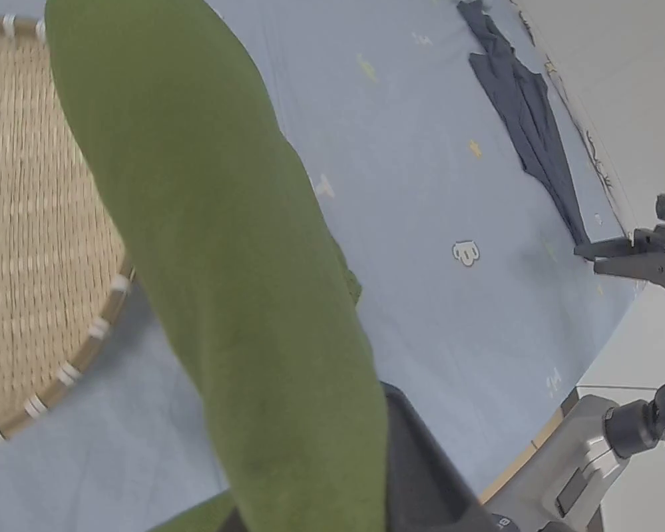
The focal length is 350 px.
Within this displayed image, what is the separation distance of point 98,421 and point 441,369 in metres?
0.324

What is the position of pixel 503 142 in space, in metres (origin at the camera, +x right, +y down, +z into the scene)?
(0.327, -0.229, 0.582)

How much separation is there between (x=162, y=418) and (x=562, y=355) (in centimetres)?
57.0

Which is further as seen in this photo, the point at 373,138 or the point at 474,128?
the point at 474,128

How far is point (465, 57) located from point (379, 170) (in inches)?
17.50

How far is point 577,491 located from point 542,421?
11.9 cm

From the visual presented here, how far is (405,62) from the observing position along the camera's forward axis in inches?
19.23

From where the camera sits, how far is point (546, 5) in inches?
33.98

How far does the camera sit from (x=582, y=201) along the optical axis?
28.54 inches

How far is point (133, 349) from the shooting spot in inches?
9.18

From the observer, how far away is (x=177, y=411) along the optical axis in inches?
9.37

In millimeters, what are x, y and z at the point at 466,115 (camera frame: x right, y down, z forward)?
(236, -260, 538)

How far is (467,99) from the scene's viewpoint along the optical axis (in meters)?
0.559

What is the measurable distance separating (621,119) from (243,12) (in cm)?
111.0

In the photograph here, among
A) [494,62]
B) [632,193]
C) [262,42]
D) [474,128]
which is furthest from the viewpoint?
[632,193]

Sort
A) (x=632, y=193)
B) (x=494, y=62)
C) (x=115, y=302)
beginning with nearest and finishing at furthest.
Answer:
(x=115, y=302)
(x=494, y=62)
(x=632, y=193)

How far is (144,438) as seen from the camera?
0.221m

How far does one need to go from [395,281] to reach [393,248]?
1.53 inches

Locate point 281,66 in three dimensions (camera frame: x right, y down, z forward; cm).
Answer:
(-6.2, -23.2, 36.0)

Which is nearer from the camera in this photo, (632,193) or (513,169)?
(513,169)

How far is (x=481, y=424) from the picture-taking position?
0.377m

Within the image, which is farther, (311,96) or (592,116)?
(592,116)

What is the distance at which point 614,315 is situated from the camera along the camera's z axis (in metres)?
0.658
